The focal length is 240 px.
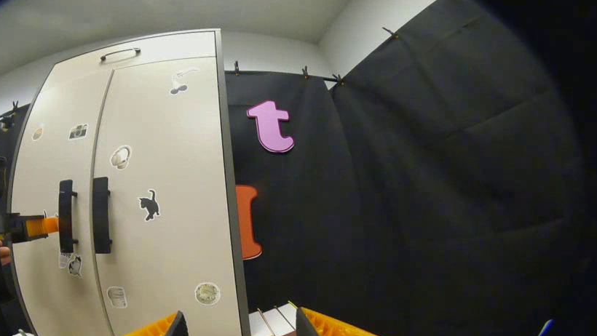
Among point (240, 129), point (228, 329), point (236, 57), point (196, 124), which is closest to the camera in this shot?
point (228, 329)

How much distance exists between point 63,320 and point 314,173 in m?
1.006

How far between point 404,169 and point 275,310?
0.700 meters

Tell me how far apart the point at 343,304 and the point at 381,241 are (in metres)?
0.326

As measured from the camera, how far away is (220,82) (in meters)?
0.462

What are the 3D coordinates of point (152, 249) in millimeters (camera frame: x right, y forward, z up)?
(-230, 296, -147)

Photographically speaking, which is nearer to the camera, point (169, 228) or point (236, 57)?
point (169, 228)

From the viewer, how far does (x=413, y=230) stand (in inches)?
29.35

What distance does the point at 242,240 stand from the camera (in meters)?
0.801

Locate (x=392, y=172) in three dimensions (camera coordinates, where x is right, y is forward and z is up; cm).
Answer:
(37.9, 87.6, -0.4)

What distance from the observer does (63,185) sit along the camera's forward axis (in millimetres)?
232

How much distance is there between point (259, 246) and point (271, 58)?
6.189ft

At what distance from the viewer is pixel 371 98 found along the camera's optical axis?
100.5cm

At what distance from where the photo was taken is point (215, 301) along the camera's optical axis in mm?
305

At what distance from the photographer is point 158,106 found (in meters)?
0.391

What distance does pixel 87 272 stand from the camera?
0.231m

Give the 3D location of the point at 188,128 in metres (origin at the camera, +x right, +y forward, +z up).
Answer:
(-0.200, 0.395, 0.091)

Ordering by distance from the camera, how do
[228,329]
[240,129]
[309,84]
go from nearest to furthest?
[228,329]
[240,129]
[309,84]

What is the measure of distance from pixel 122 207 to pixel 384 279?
3.030 ft

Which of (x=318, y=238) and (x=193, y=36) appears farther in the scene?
(x=318, y=238)

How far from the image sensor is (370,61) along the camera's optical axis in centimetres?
98.5

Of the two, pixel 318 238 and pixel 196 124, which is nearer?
pixel 196 124

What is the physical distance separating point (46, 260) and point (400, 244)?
1044 millimetres
